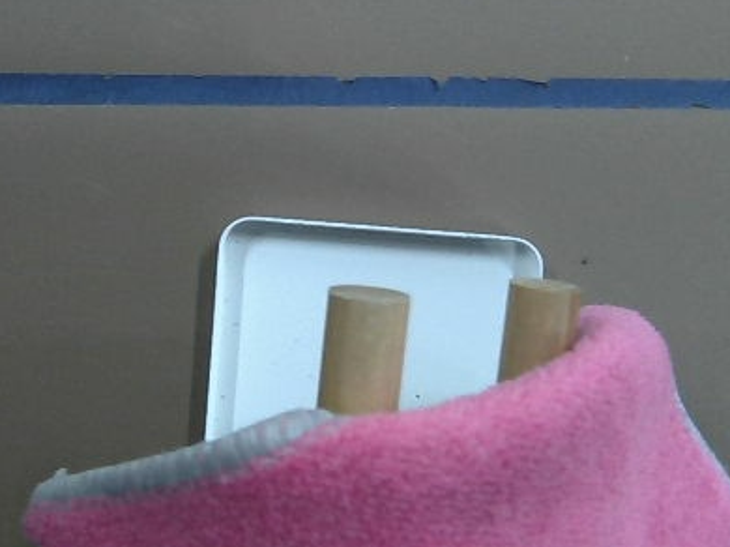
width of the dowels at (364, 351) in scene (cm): 1.5
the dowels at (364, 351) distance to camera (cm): 15.2
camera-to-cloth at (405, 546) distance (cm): 15.4
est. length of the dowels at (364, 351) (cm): 2.3
